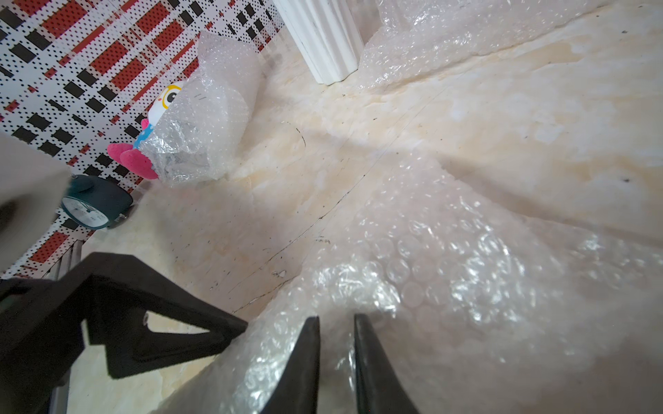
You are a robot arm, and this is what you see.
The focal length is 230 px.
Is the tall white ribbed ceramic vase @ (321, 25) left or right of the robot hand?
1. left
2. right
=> 1. left
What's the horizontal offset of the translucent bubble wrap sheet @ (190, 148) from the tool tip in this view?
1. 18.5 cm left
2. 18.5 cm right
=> 1. 18.5 cm left
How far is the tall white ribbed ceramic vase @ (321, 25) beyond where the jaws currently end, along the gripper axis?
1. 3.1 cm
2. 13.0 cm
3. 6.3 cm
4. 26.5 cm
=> 4. 26.5 cm
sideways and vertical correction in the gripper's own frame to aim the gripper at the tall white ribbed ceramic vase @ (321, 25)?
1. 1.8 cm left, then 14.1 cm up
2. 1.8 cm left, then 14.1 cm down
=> 1. 1.8 cm left, then 14.1 cm up
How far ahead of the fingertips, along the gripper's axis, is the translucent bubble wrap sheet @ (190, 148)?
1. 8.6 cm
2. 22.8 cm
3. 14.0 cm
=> 2. 22.8 cm
